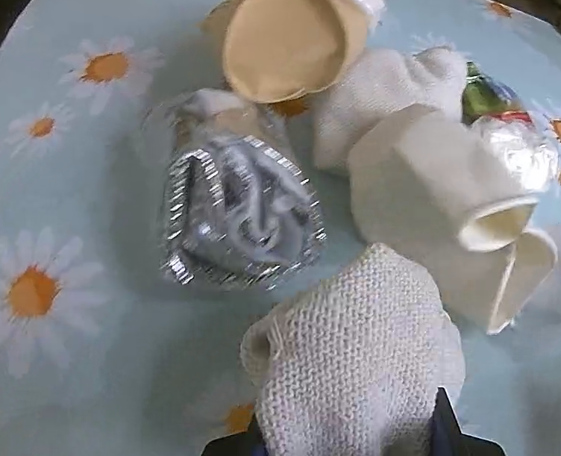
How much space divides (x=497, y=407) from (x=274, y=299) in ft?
0.358

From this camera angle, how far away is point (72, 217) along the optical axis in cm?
19.1

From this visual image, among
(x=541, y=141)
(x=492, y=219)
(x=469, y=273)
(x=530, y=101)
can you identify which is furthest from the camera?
(x=530, y=101)

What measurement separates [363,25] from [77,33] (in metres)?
0.189

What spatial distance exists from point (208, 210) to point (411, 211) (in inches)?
2.85

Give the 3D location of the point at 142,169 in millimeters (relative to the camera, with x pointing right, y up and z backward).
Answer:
(-65, 28, -209)

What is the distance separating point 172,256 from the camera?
0.148 meters

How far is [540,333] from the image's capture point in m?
0.197

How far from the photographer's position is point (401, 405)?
10.0cm

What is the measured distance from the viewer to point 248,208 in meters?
0.149

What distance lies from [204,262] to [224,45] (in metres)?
0.080

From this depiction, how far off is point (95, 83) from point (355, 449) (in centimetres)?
22.5

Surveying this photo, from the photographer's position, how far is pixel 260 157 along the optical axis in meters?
0.149

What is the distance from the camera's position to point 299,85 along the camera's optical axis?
0.571 ft

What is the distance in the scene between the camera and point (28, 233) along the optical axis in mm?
185

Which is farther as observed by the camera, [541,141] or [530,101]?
[530,101]

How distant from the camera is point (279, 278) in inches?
7.23

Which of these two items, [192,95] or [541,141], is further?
[541,141]

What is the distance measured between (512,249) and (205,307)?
119 mm

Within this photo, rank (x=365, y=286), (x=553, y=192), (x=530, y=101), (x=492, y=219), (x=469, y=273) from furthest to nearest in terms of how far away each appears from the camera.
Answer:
(x=530, y=101)
(x=553, y=192)
(x=469, y=273)
(x=492, y=219)
(x=365, y=286)

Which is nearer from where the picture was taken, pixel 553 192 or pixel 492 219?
pixel 492 219

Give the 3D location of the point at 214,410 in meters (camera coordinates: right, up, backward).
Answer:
(-0.026, -0.066, -0.161)

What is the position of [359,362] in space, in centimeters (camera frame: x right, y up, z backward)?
(1.7, -3.0, -9.9)
